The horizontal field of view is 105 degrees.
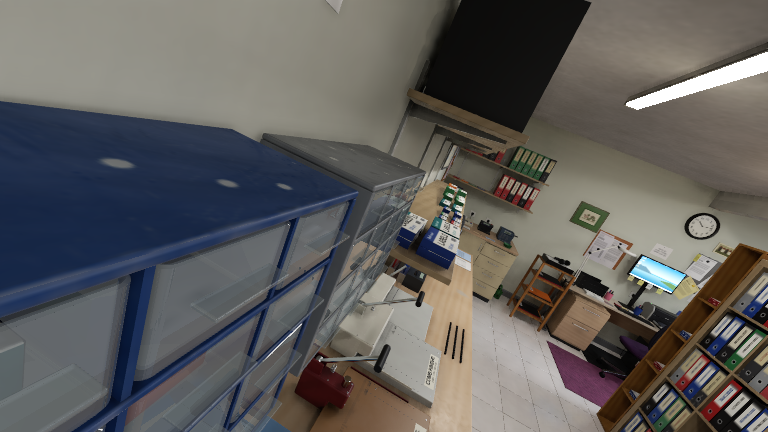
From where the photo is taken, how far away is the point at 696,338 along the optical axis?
92.45 inches

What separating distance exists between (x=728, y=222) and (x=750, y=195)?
614 mm

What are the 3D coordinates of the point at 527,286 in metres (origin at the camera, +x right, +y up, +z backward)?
(1.941, -0.953, -4.048)

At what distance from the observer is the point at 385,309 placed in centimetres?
140.2

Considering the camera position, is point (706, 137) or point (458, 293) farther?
point (706, 137)

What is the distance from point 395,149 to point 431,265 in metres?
0.382

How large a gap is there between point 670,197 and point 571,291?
1.768m

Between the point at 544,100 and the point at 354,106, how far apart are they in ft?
10.831

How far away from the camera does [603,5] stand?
4.416 feet

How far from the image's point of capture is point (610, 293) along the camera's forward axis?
416.9 centimetres

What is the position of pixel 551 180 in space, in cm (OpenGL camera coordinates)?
(240.8, 51.0, -430.4)

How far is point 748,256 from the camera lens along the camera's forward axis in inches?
93.23

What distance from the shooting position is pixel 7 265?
0.255 feet

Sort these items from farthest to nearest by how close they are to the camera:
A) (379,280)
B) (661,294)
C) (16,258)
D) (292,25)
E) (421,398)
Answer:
(661,294) > (379,280) > (421,398) > (292,25) > (16,258)

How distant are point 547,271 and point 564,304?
57.5cm

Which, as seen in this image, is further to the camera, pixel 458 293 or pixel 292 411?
pixel 458 293

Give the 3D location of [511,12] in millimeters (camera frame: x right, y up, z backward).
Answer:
(312, 499, -733)

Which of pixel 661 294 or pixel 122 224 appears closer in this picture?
pixel 122 224

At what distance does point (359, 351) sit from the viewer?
116.5cm

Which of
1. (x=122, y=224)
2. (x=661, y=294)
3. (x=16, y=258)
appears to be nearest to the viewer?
(x=16, y=258)

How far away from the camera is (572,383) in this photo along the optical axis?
3250mm

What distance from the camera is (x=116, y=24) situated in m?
0.197

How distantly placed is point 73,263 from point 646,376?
3.912 metres
